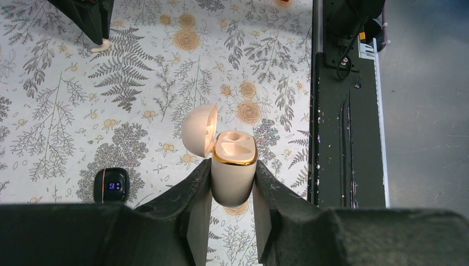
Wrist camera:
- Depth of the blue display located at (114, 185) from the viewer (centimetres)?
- 31.9 cm
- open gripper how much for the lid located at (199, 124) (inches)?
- 0.7 in
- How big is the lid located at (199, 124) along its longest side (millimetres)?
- 24 mm
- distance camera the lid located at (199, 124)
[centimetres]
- 11.4 cm
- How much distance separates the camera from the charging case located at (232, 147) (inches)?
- 4.5 in
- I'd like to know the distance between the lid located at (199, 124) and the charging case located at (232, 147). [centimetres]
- 1.9 cm
